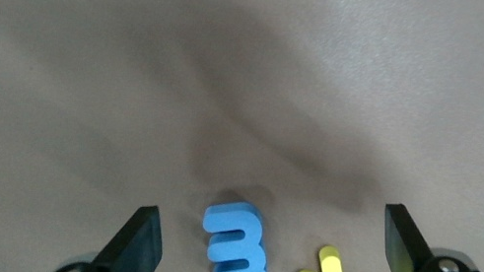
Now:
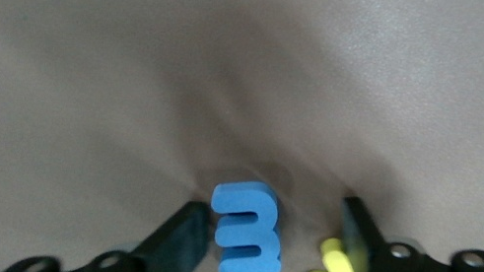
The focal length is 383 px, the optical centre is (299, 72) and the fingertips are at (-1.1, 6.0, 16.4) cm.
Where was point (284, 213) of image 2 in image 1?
[267, 228]
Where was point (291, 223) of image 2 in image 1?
[273, 235]
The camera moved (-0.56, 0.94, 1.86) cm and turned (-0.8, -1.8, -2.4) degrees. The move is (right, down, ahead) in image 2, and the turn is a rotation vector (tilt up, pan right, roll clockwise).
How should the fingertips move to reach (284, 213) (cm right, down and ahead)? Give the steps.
Match in image 1: (267, 228)
Lens distortion: small
With the camera's turn undone = (267, 228) rotated by (0.8, 1.8, 2.4) degrees = (273, 220)
Parallax in x = 273 - 284 = -11 px
Pixels from centre = 273 - 299 = -26 px
Depth = (focal length * move right - pixels from centre * move ahead) / parallax = (383 * (-0.56) - (-26) * 1.86) / (-11) = (-214.48 - (-48.36)) / (-11) = -166.12 / (-11) = 15.1 cm
Right of the camera = (x - centre x) * depth / focal length = (284 - 299) * 15.1 / 383 = -0.6 cm
Down from the camera = (y - centre y) * depth / focal length = (213 - 72) * 15.1 / 383 = 5.6 cm
Offset = (right, down, depth) - fingertips = (-0.6, 5.6, 15.1) - (-1.1, 6.0, 16.4) = (0.5, -0.4, -1.3) cm
If I closed now, would that point be between the fingertips? yes
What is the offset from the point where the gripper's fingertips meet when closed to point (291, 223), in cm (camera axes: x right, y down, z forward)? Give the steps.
Match in image 1: (273, 235)
Lens distortion: small, but there's too little parallax to triangulate reliably
Depth by eye ~ 14.8 cm
Right of the camera = (x - centre x) * depth / focal length = (291 - 299) * 14.8 / 383 = -0.3 cm
Down from the camera = (y - centre y) * depth / focal length = (223 - 72) * 14.8 / 383 = 5.8 cm
Offset = (right, down, depth) - fingertips = (-0.3, 5.8, 14.8) - (-1.1, 6.0, 16.4) = (0.8, -0.2, -1.6) cm
If I closed now, would that point be between the fingertips? yes
